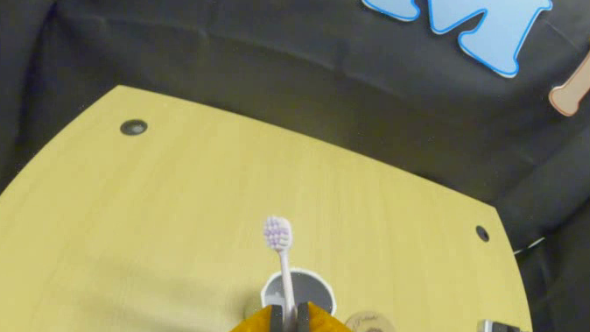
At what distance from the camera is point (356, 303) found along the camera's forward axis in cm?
38.2

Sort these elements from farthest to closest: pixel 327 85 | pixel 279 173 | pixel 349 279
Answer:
pixel 327 85
pixel 279 173
pixel 349 279

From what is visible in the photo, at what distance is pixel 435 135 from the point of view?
653 mm

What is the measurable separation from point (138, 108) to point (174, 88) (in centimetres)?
15.3

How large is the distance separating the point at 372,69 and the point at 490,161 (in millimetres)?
447

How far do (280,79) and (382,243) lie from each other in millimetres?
479

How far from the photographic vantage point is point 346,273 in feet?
1.390

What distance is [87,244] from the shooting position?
305 millimetres

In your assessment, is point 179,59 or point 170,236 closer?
point 170,236

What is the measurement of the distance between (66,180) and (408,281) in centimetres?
66.2

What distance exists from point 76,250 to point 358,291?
1.463 ft

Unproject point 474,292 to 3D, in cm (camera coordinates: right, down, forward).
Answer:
(40.9, 30.7, 46.7)

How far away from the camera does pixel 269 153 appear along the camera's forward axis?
1.979 ft

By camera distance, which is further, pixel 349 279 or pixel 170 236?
pixel 349 279

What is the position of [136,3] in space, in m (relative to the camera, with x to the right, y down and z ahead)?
(-0.418, -0.521, 0.539)

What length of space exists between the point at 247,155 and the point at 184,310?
36.9cm

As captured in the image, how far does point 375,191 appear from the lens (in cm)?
62.3

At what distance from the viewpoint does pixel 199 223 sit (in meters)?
0.408

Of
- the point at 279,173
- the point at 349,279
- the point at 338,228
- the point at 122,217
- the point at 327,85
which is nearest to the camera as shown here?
the point at 122,217

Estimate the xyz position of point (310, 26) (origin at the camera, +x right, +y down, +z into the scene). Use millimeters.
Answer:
(37, -353, 547)

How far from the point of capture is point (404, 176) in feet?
2.354

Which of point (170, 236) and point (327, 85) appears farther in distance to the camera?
point (327, 85)

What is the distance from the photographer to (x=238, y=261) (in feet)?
1.248
